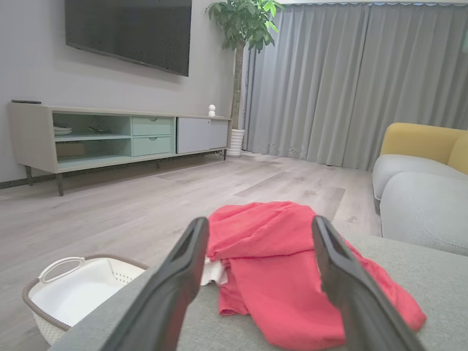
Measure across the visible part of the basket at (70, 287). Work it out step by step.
Real size ≈ 24.5 cm
Edges: (34, 317), (112, 255)
Size in the image = √((112 - 34)² + (317 - 255)²) = 100 px
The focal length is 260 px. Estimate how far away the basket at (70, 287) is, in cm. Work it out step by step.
Distance = focal length × real size / size in the image = 260 × 24.5 / 100 = 63.7 cm
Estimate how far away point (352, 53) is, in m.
3.28
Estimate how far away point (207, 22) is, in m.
2.80
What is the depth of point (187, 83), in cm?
274.8
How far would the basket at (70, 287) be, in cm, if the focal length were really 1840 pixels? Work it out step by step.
Distance = focal length × real size / size in the image = 1840 × 24.5 / 100 = 450.8 cm
